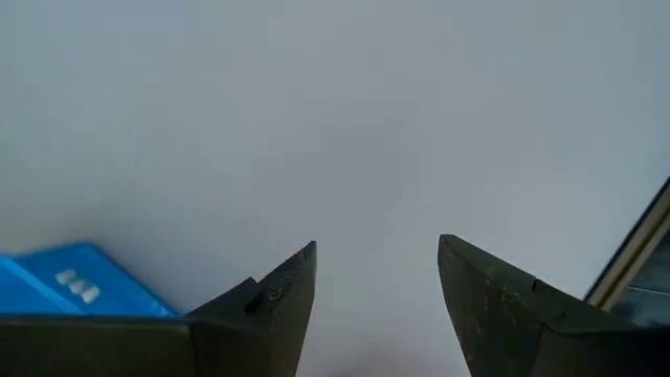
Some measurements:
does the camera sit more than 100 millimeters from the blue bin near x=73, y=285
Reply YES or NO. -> YES
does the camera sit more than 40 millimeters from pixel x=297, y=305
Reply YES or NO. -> YES
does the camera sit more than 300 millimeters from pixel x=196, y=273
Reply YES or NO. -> NO
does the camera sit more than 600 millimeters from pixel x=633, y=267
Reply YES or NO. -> NO
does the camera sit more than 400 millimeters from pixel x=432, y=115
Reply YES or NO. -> NO
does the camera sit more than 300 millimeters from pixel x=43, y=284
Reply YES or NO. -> NO
